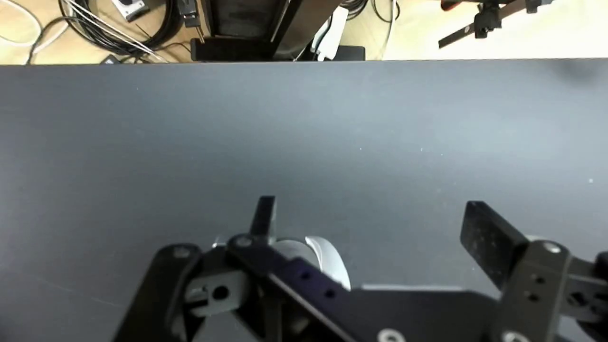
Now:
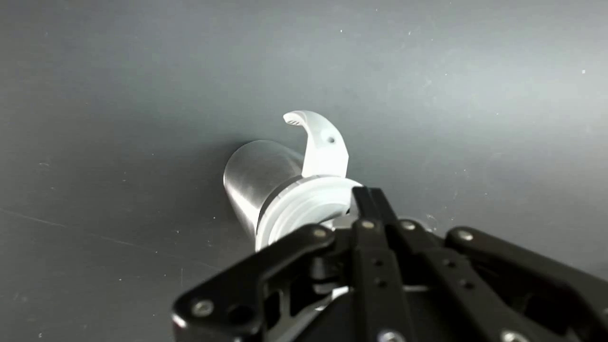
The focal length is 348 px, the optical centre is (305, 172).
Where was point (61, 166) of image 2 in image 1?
[123, 258]
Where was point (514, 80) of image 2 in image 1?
[521, 188]
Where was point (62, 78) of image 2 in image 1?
[132, 189]
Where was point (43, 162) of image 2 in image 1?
[110, 254]
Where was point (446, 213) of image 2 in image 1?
hidden
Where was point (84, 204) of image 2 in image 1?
[137, 290]
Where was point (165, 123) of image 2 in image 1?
[208, 224]
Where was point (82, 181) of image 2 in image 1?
[138, 271]
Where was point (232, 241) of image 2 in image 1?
hidden
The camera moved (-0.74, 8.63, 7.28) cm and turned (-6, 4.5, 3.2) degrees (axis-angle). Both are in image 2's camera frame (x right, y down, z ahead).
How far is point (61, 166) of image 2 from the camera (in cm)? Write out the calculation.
Same point in image 1: (123, 258)
Lens distortion: small
Corrected for the turn = (123, 258) rotated by (6, -4.5, -3.2) degrees = (95, 234)
Parallax in y = 234 - 166 = 68 px
Pixels from centre = 234 - 172 = 62 px
Depth = (focal length * move down - pixels from centre * move ahead) / parallax = (348 * 8.63 - 62 * 7.28) / 68 = (3003.24 - 451.36) / 68 = 2551.88 / 68 = 37.5 cm
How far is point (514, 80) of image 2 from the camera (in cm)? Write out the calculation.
Same point in image 1: (521, 188)
Lens distortion: small
Corrected for the turn = (521, 188) rotated by (6, -4.5, -3.2) degrees = (485, 141)
Parallax in y = 141 - 80 = 61 px
Pixels from centre = 141 - 172 = -31 px
Depth = (focal length * move down - pixels from centre * move ahead) / parallax = (348 * 8.63 - (-31) * 7.28) / 61 = (3003.24 - (-225.68)) / 61 = 3228.92 / 61 = 52.9 cm
